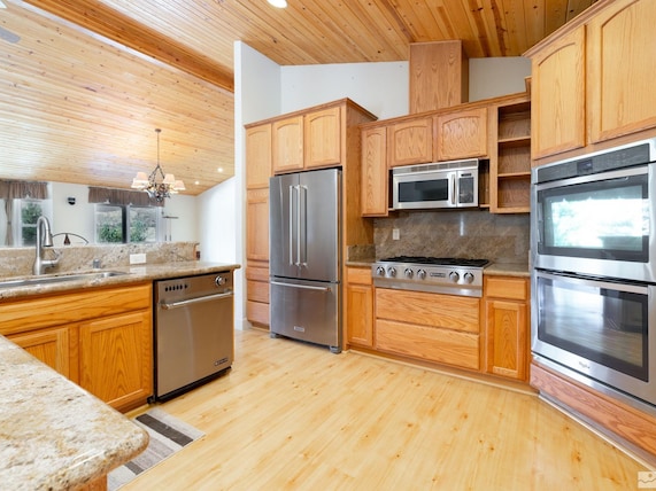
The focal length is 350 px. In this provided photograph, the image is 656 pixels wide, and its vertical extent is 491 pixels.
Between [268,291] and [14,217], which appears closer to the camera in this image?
[268,291]

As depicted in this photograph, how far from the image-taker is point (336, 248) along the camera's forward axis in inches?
131

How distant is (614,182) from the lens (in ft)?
5.96

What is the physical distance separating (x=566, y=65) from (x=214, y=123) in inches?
221

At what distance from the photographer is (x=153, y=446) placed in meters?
1.92

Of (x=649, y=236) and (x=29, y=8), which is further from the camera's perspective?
(x=29, y=8)

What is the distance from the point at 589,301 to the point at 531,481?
3.36 feet

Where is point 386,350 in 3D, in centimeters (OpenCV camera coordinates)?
(53, 94, 313)

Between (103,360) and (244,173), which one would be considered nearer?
(103,360)

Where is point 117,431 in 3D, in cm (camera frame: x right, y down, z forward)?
(-31, 28, 53)

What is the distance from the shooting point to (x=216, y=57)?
4474mm

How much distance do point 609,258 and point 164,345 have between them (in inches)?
107

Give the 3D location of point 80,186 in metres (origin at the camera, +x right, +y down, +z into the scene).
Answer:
(-5.33, -1.28, 7.80)

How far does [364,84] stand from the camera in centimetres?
405

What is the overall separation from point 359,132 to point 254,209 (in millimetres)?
1444

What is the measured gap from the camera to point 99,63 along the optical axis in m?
4.35

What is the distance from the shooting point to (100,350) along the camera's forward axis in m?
2.09

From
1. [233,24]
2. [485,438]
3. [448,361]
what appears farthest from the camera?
[233,24]

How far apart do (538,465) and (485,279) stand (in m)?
1.22

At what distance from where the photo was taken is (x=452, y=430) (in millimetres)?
2046

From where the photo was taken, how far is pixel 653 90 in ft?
5.43

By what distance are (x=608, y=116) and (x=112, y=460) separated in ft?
8.16

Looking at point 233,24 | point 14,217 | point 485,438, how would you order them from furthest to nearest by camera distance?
point 14,217, point 233,24, point 485,438
